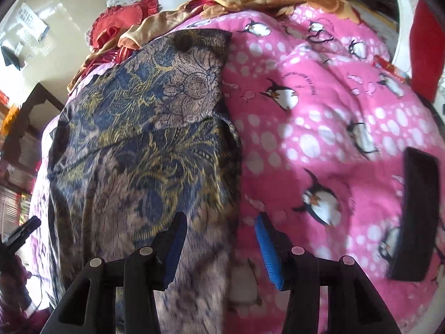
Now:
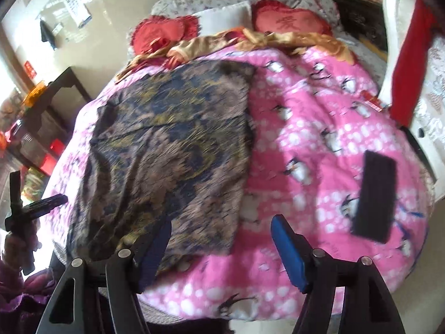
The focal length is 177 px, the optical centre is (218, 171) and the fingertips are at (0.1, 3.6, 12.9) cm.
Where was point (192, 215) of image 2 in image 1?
[157, 314]
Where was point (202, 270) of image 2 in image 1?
out of view
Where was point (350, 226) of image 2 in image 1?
[389, 270]
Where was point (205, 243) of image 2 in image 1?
out of view
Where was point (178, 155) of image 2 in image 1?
[130, 196]
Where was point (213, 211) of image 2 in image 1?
[184, 311]
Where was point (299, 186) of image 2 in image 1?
[324, 230]
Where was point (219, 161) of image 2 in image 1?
[186, 205]
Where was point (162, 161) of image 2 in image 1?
[113, 205]
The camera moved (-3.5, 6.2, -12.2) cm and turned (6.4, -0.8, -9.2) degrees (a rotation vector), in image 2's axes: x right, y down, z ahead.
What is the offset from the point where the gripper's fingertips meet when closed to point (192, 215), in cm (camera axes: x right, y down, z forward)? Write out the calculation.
Same point in image 1: (157, 314)
Lens distortion: too large to triangulate
Depth ~ 21.3 cm
Right of the camera = (x - centre x) * depth / focal length = (192 - 218) * 21.3 / 177 = -3.1 cm
Down from the camera = (y - centre y) * depth / focal length = (215 - 171) * 21.3 / 177 = 5.3 cm
From the fingertips = (right, down, depth) - fingertips = (-3.1, 5.3, 21.3) - (0.1, 3.6, 12.9) = (-3.2, 1.7, 8.4) cm
If I closed now, would that point be between the fingertips? no
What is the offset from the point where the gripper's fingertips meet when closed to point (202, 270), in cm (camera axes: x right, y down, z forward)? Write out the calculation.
Same point in image 1: out of view, so can't triangulate
Depth ~ 19.9 cm
Right of the camera ~ -2.0 cm
Down from the camera ~ 12.4 cm
From the fingertips = (right, down, depth) - fingertips = (-2.0, 12.4, 19.9) - (0.1, 3.6, 12.9) = (-2.1, 8.8, 7.0) cm
If I closed now, would that point be between the fingertips? no
